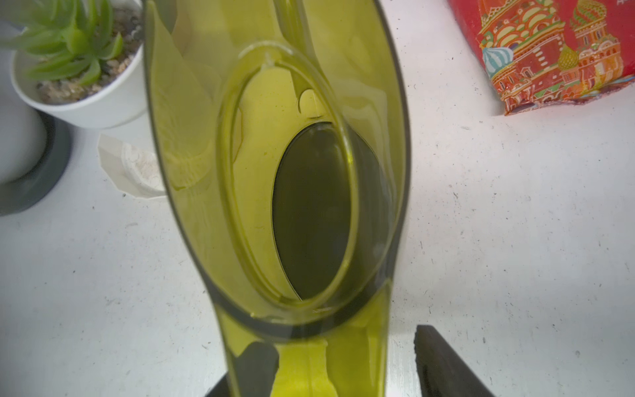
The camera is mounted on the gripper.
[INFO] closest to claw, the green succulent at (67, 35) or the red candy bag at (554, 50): green succulent
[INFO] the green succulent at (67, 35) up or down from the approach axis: up
